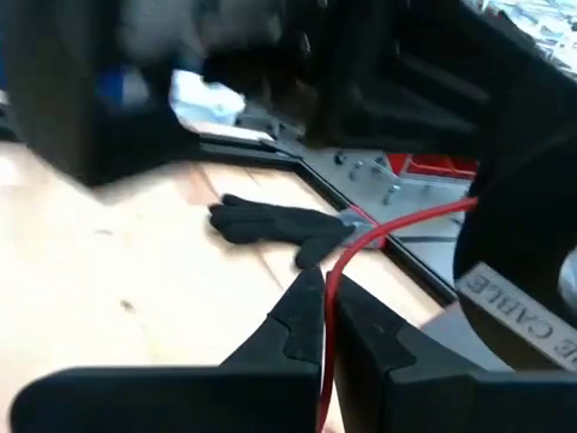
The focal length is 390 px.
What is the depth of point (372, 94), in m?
0.102
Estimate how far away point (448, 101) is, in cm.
10.0
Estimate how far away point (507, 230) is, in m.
0.087
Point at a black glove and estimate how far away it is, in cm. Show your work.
Pixel: (250, 221)
Opposite edges: (209, 207), (335, 248)
Apparent size = sqrt((335 - 209)**2 + (248 - 207)**2) = 133 px
Real size ~ 14.7 cm
Distance from the camera = focal length * real size / apparent size = 390 * 14.7 / 133 = 43.1 cm
